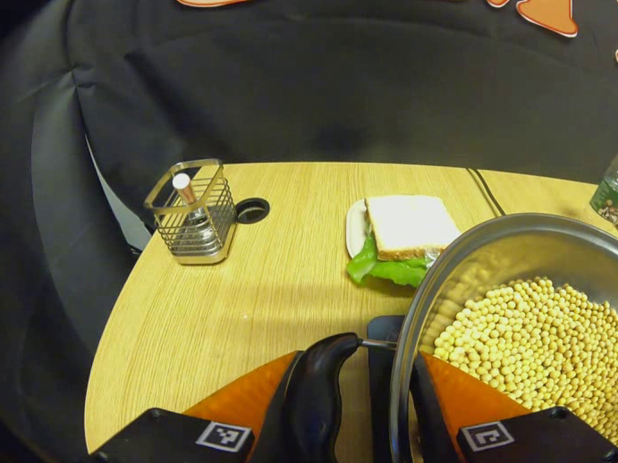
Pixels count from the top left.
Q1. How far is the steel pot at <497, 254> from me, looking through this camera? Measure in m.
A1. 0.156 meters.

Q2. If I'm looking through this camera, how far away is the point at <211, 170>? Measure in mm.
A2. 574 millimeters.

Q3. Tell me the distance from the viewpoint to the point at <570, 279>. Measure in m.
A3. 0.154 meters.

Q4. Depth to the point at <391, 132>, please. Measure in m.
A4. 0.510 meters.

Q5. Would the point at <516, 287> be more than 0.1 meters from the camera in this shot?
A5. Yes.

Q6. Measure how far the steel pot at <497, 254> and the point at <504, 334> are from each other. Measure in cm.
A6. 6.4 centimeters.

